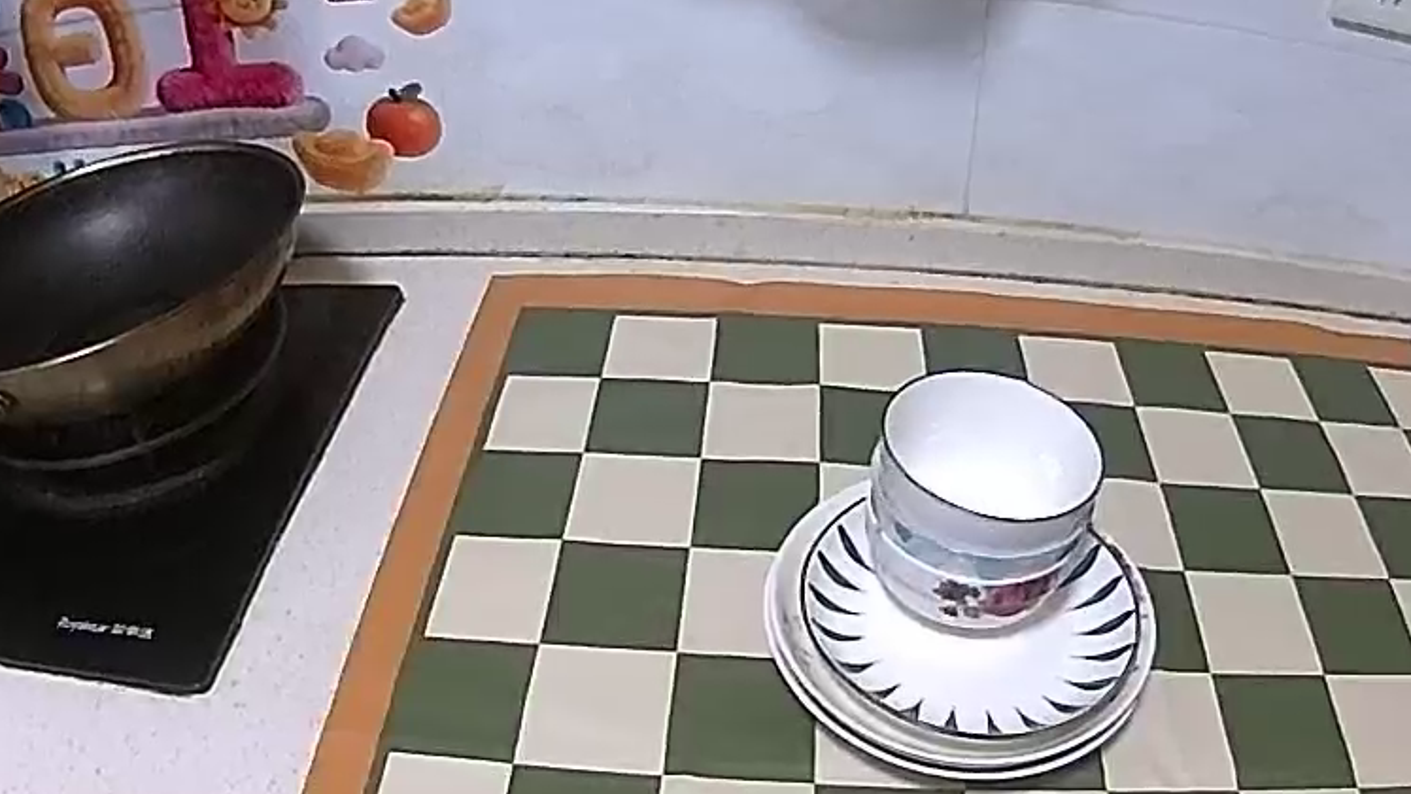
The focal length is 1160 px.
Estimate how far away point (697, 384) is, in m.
0.785
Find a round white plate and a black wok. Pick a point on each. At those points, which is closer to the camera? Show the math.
Round white plate: at (1036, 679), depth ~ 56.4 cm
Black wok: at (91, 286), depth ~ 77.0 cm
Comparison: 56.4 < 77.0
Closer: round white plate
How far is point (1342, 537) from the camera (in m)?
0.662
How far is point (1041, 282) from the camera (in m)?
0.874
